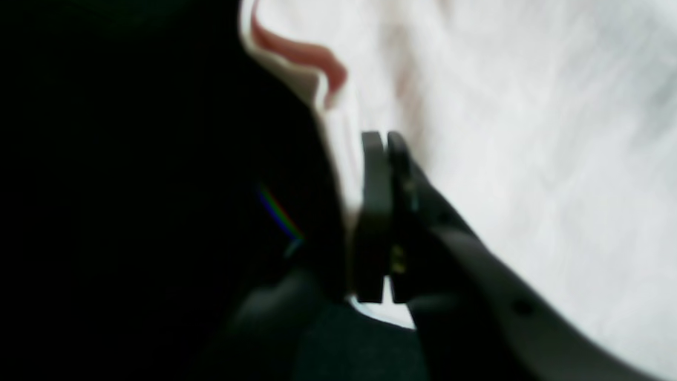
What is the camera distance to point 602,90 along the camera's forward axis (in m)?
0.132

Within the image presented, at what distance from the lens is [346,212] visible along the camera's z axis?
93 millimetres

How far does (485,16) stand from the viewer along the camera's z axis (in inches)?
4.91

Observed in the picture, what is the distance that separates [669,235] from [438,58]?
0.351 ft

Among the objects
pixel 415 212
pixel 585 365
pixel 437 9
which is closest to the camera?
pixel 585 365

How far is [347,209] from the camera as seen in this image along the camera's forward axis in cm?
9.3

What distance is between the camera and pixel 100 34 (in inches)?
4.38

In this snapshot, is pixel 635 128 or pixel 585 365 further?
pixel 635 128

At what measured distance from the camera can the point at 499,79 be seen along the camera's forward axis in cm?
12.7

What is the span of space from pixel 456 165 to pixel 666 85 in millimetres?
85

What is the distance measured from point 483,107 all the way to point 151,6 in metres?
0.102

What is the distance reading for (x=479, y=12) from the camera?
12.4cm

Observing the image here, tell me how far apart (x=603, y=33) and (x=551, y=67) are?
0.074 feet

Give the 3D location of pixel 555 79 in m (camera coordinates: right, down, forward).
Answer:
(0.073, -0.037, 0.130)

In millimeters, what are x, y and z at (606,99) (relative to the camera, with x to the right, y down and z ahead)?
(93, -31, 133)

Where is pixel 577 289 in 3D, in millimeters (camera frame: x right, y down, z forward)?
(83, 34, 134)

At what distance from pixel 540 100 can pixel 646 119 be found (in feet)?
0.141

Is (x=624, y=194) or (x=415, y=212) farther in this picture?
(x=624, y=194)

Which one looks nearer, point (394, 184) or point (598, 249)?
point (394, 184)

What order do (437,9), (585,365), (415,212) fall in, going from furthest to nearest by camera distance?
(437,9), (415,212), (585,365)

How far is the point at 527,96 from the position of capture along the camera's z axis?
12.8cm

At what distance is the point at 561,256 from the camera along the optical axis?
0.132 meters
